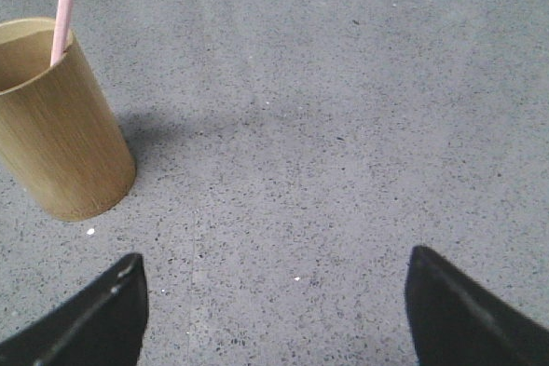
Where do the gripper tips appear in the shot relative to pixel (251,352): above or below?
Above
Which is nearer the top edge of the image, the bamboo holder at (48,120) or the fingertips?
The bamboo holder at (48,120)
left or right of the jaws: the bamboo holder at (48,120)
Left
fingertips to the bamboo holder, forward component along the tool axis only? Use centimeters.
17.2 centimeters
